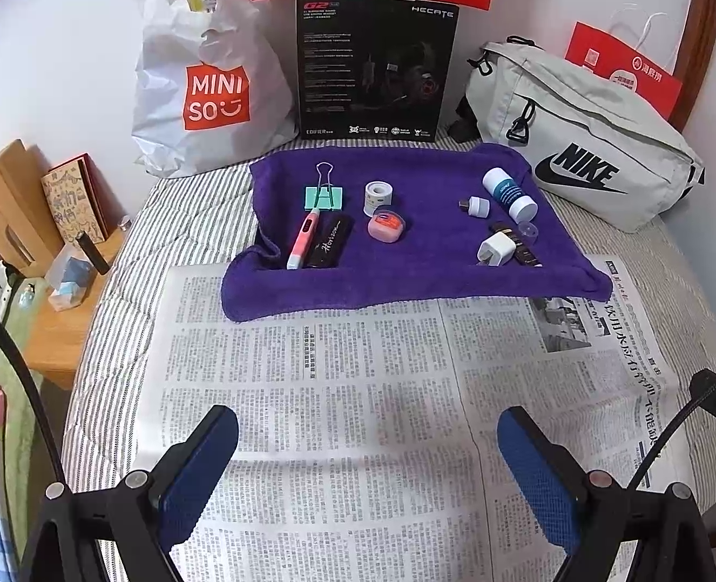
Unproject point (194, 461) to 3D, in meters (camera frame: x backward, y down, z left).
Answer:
(-0.075, 0.046, 0.046)

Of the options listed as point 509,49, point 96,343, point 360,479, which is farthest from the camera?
point 509,49

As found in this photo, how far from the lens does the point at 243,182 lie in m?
0.41

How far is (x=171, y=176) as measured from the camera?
1.382ft

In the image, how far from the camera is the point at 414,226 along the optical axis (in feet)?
1.16

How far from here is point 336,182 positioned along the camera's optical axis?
39.7 cm

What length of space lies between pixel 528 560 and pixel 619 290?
0.32 meters

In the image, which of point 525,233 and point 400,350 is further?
point 525,233

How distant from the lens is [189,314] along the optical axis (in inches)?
11.16

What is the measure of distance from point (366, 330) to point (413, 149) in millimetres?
253

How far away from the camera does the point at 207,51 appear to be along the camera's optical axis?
26.0 centimetres

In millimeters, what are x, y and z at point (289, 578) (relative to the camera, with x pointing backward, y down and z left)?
(-158, 192, 49)

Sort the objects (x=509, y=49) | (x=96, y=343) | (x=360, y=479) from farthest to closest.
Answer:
(x=509, y=49), (x=96, y=343), (x=360, y=479)

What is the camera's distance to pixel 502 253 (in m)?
0.30

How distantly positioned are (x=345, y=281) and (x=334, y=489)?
161 mm

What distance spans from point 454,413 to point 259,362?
0.16 m

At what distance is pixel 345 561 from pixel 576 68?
0.61 metres

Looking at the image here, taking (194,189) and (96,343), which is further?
(194,189)

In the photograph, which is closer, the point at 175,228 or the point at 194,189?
the point at 175,228

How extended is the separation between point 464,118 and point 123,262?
56.7 cm

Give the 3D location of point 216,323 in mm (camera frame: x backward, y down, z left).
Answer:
(-280, 28, 128)

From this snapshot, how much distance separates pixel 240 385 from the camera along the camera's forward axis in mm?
248

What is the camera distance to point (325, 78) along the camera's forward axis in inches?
15.49
